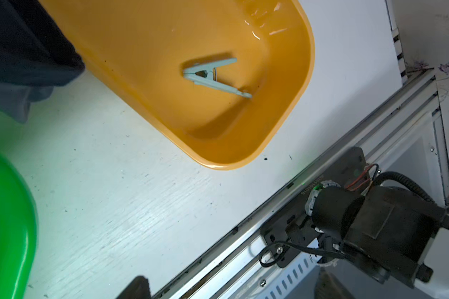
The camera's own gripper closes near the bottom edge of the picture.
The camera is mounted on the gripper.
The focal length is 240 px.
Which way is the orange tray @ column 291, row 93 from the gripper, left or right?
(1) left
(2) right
2
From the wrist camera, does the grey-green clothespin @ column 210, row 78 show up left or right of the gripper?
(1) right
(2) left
2
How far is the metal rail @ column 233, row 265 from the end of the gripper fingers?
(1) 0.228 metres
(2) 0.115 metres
1
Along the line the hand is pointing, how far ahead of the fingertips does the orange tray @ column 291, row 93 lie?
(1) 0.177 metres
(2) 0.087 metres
1
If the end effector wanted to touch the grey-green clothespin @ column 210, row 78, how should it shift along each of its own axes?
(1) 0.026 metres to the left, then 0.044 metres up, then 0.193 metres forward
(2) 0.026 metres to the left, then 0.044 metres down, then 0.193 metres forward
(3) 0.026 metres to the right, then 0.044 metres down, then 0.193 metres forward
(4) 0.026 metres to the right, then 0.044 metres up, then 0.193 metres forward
1
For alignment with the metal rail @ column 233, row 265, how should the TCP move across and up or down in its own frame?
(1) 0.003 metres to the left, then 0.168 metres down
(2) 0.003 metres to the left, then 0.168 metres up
1
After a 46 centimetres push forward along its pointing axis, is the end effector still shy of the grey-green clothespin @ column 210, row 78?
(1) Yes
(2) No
2
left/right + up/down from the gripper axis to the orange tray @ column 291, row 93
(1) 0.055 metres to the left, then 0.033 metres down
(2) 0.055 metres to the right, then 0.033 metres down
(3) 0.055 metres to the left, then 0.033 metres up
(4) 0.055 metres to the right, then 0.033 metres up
4
